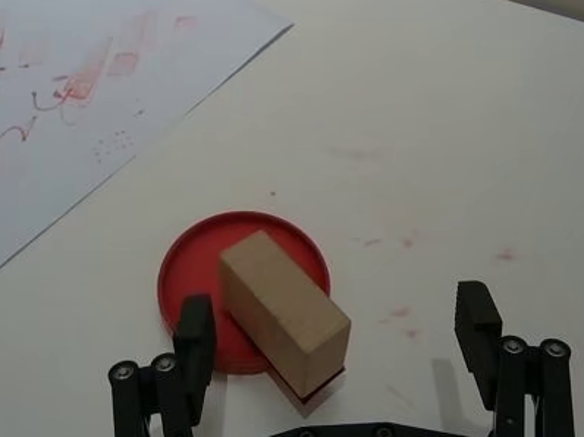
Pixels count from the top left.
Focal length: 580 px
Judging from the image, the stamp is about 5.7 centimeters long.
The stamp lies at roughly 18.0 centimeters from the camera.
